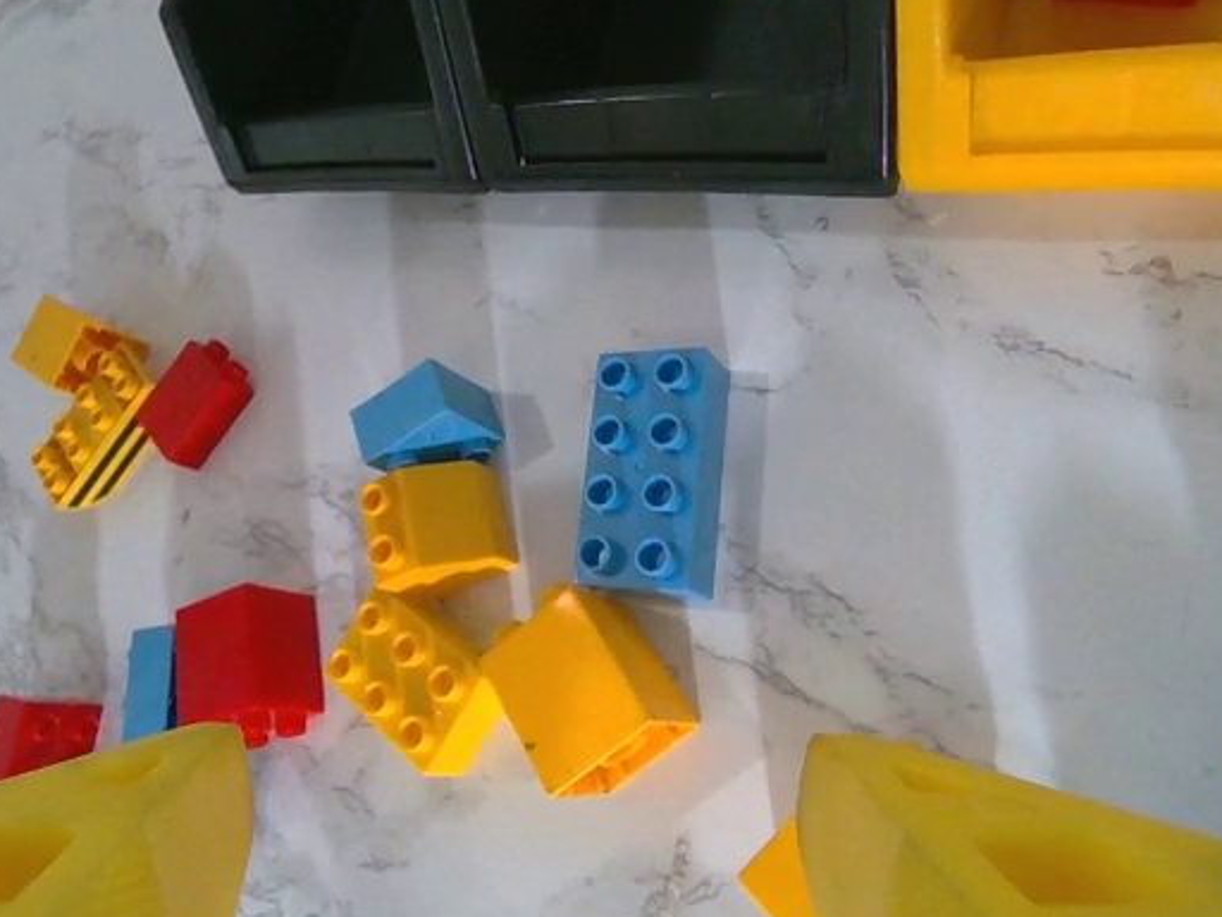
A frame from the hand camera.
- In a copy of this image mirrored left-to-right, is the blue brick at (650, 509) to the left or right of the small red studded plastic brick at (247, 641)?
- left
- Looking at a transparency of this image from the side where it reads correctly, is the small red studded plastic brick at (247, 641) to the left or right?
- left
- To slide the yellow brick at (406, 665) until it touches the blue brick at (650, 509), which way, left or right, must the yellow brick at (406, 665) be pushed as seen in the image?
- right
